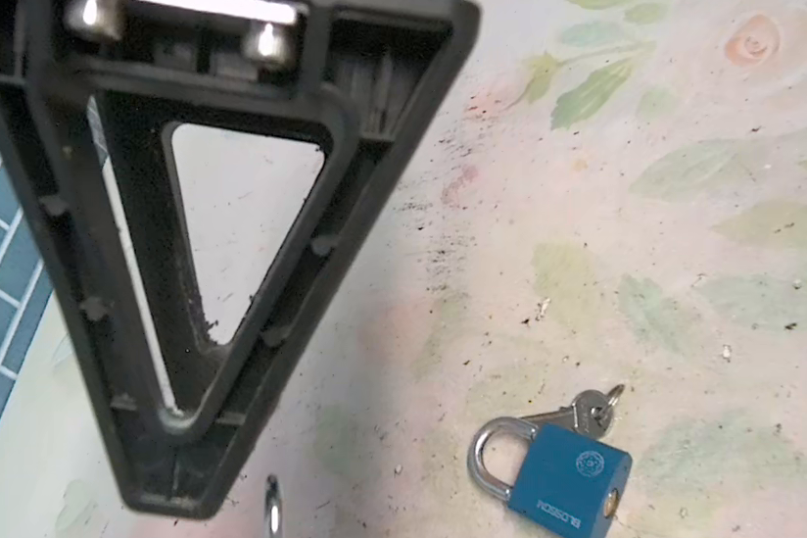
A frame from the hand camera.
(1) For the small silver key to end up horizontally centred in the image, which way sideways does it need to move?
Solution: Left
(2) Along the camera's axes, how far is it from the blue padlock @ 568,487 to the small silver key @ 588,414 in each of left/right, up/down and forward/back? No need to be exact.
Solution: Right: 2 centimetres, up: 2 centimetres and forward: 2 centimetres
